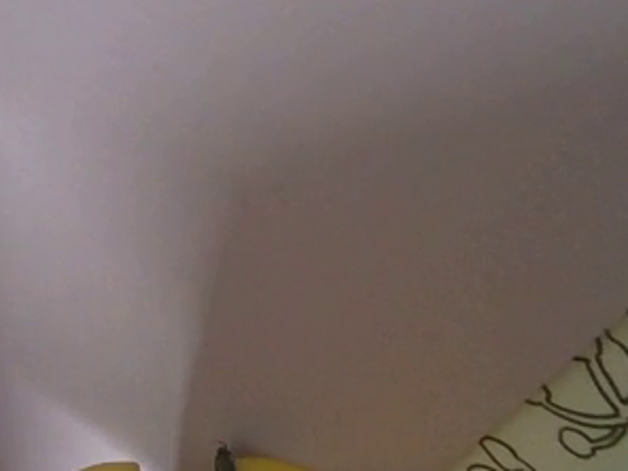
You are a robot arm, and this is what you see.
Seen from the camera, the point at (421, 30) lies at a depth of 7.0 cm.
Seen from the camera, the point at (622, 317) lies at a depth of 7.2 cm.
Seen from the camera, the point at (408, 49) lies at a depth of 7.1 cm.
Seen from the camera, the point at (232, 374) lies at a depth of 9.0 cm.
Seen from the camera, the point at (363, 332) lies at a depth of 8.2 cm.
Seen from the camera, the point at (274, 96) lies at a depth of 7.7 cm.
